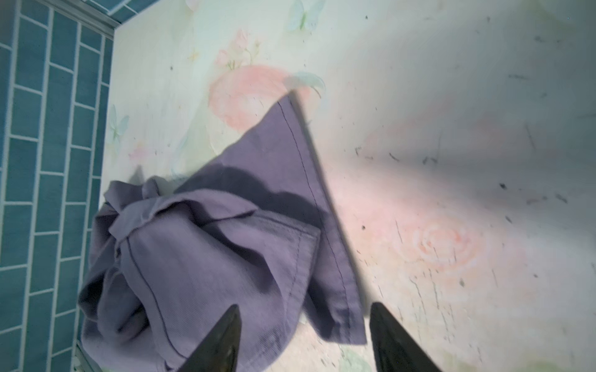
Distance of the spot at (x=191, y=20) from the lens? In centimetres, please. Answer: Close to 33 cm.
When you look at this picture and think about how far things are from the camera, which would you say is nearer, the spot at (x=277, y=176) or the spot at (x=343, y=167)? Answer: I'd say the spot at (x=343, y=167).
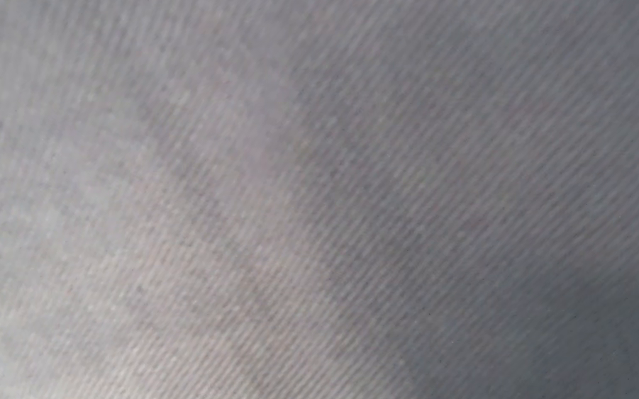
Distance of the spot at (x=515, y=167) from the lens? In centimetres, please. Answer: Close to 7 cm.
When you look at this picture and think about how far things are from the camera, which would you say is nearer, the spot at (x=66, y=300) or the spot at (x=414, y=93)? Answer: I'd say the spot at (x=414, y=93).
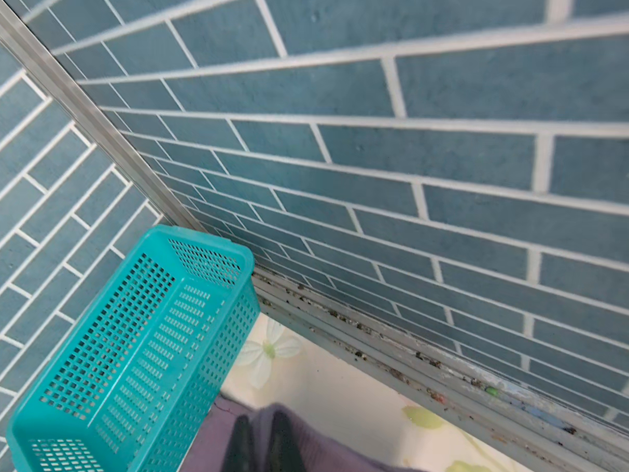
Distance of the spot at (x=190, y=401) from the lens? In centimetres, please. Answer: Close to 41 cm.
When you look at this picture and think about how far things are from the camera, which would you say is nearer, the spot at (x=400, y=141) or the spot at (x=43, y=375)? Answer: I'd say the spot at (x=400, y=141).
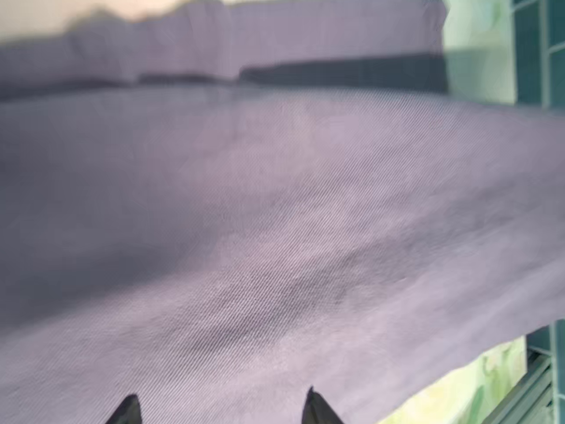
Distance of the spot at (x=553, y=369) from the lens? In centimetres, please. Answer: Close to 53 cm.
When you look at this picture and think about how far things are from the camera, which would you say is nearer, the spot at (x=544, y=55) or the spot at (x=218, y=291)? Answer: I'd say the spot at (x=218, y=291).
